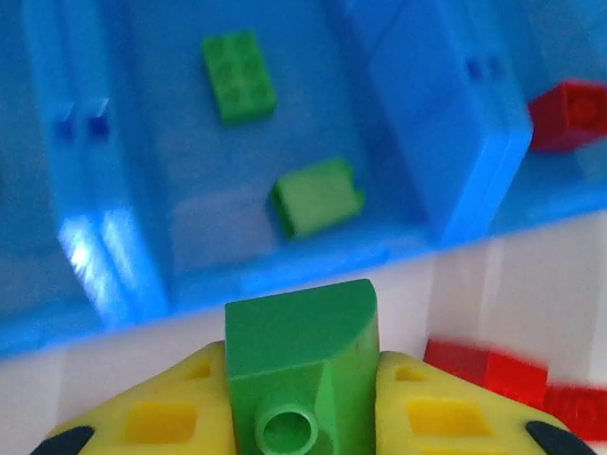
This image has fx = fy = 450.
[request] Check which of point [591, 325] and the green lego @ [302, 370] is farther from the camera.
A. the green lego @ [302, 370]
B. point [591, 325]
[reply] B
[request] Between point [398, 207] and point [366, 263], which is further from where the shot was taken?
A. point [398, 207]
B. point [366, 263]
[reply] A
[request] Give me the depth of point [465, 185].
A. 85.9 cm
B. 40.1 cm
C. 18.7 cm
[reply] C
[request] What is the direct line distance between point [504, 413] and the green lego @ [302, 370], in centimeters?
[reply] 3.0 cm
